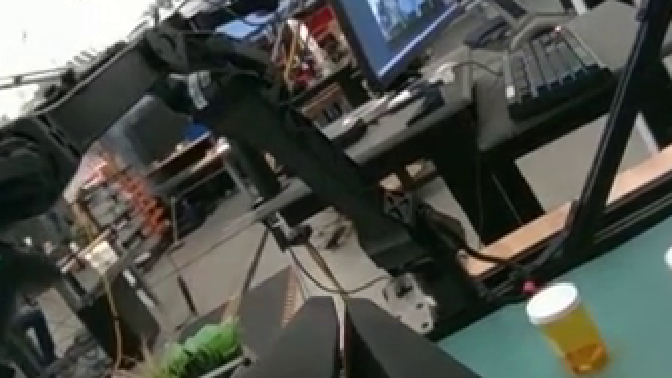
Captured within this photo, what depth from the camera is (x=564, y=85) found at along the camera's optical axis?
1044mm

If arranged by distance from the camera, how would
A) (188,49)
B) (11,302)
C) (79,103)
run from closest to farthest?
(11,302) < (79,103) < (188,49)

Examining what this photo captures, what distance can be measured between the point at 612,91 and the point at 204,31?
2.314 ft

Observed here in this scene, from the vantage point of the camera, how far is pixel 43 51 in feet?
14.255

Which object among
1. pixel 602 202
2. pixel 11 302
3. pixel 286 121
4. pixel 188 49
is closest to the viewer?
pixel 11 302

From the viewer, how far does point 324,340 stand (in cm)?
8.4

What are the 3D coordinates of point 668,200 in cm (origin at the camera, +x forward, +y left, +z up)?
(69.9, -34.1, -1.2)

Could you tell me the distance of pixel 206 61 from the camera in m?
0.536

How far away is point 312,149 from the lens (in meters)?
0.621

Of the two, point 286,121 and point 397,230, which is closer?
point 286,121

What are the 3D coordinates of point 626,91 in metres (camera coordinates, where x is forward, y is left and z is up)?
(0.658, -0.279, 0.094)

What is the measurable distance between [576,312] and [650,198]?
0.813 feet

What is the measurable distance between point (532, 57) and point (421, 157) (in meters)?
0.347

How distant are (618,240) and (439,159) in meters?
0.479

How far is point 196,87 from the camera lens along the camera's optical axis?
1.836ft

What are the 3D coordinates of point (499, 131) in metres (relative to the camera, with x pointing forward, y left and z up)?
(1.113, -0.269, 0.095)

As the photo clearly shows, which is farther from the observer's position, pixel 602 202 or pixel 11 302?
pixel 602 202

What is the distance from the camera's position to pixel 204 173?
4.635 metres

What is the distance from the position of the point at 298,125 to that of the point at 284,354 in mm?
539

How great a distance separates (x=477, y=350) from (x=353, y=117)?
719 mm

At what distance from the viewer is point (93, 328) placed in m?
3.790

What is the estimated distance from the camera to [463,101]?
1.109 meters
